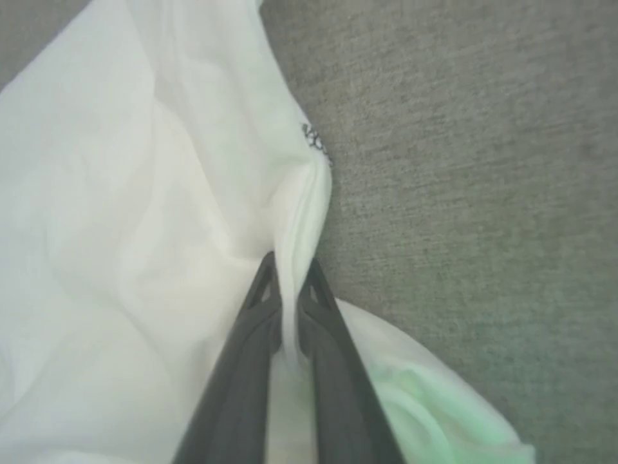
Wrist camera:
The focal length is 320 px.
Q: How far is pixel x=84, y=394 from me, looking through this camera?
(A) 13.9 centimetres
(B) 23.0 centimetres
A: (A) 13.9 centimetres
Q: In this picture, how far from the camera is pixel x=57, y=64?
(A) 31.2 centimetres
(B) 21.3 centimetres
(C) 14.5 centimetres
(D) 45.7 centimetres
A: (C) 14.5 centimetres
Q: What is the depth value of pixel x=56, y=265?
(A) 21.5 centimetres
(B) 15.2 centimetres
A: (B) 15.2 centimetres
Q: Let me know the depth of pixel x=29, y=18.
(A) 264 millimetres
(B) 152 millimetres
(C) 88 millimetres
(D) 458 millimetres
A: (B) 152 millimetres
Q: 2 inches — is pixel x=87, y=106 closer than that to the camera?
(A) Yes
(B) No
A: (B) No
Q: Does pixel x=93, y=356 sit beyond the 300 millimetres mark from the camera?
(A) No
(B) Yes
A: (A) No
